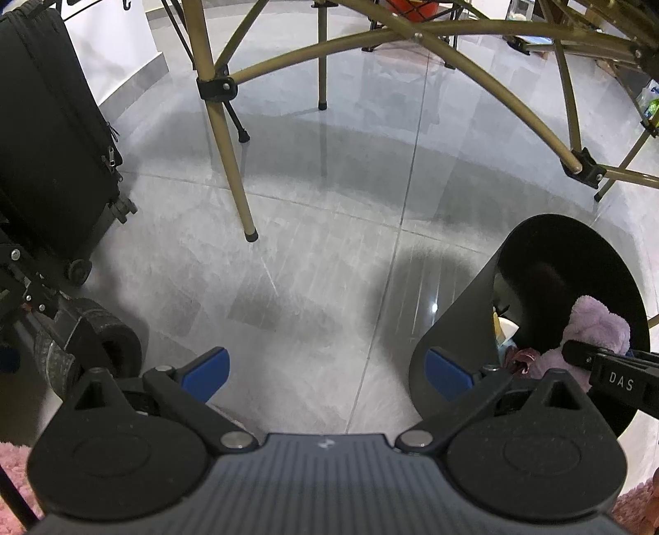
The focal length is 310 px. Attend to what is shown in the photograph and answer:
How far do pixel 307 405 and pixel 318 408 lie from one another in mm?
17

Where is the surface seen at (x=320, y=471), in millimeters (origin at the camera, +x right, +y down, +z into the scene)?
(-1, 37, 50)

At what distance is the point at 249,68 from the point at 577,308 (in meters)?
0.364

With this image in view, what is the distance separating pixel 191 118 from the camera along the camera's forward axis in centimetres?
72.0

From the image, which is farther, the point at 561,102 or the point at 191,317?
the point at 561,102

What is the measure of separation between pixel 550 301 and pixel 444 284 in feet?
0.652

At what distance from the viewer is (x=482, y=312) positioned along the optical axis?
205 millimetres

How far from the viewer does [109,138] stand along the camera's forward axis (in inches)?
17.15

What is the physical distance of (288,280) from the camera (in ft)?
1.655

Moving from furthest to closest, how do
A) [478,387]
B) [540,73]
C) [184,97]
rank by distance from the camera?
[540,73] → [184,97] → [478,387]

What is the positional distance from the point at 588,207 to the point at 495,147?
316 mm

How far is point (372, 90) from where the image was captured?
76.1cm

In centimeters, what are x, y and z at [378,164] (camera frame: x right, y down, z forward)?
(10.7, -23.6, 62.2)

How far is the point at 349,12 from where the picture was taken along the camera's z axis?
1160mm

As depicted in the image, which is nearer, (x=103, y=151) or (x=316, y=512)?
(x=316, y=512)

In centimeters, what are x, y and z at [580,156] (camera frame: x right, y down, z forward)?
(24.8, -11.7, 21.0)

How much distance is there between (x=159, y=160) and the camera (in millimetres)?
645

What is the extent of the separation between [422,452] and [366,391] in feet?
1.297

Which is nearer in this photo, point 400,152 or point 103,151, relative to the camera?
point 103,151

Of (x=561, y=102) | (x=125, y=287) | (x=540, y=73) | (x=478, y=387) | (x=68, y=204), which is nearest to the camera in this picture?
(x=478, y=387)

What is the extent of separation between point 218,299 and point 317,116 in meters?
0.509

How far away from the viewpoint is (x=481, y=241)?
53.9 centimetres

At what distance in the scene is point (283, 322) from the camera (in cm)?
47.3
